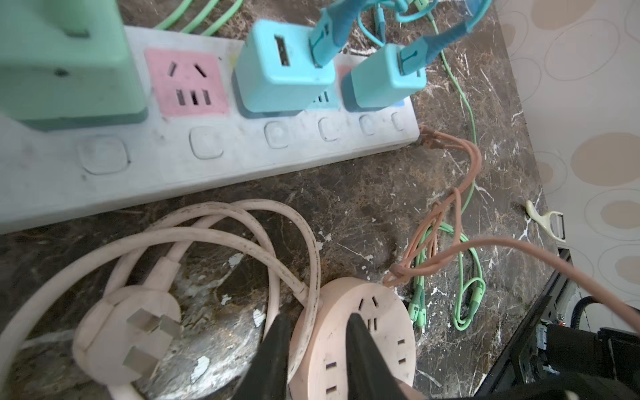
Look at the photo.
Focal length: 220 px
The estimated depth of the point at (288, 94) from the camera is 11.2 cm.
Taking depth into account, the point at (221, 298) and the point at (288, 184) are 8.5 cm apart.
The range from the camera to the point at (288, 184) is 17.5 cm.
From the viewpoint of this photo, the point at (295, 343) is 14.0 cm away.
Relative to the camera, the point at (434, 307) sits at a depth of 24.7 cm.
